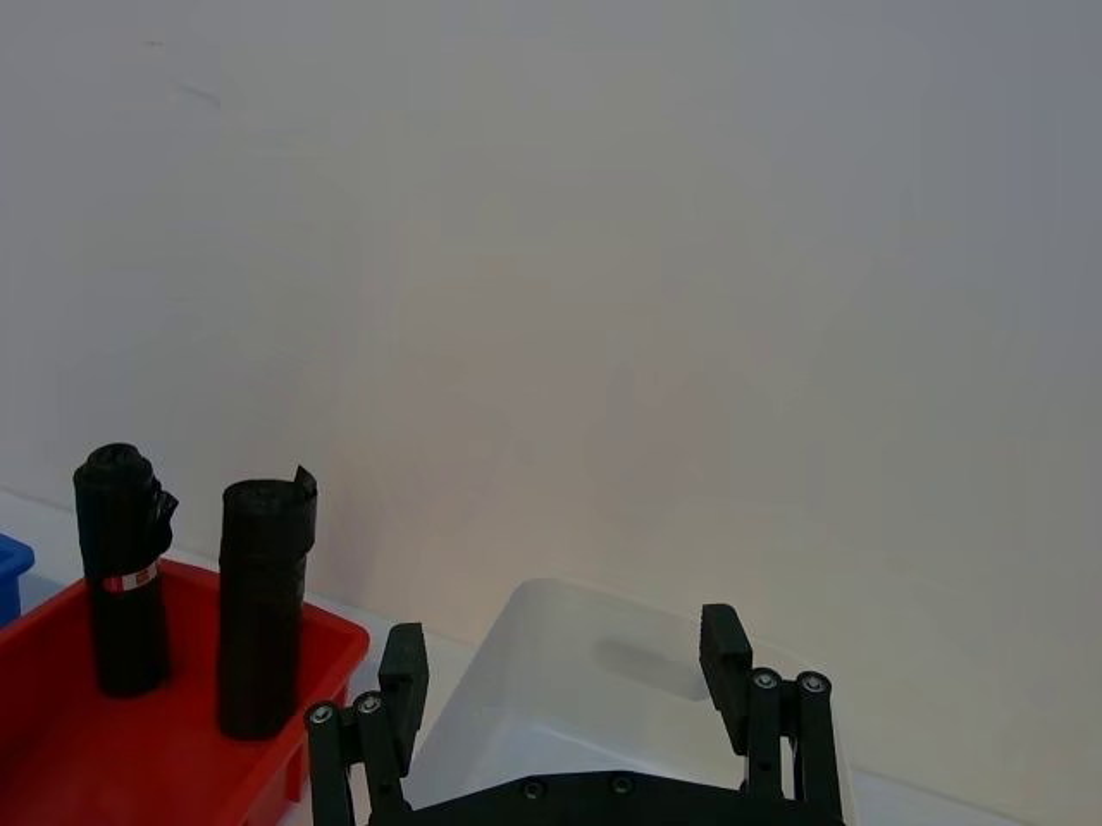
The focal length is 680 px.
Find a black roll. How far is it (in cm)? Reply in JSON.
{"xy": [269, 515], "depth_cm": 35.1}
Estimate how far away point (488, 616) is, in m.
0.507
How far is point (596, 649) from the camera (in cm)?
43.3
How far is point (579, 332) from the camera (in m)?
0.417
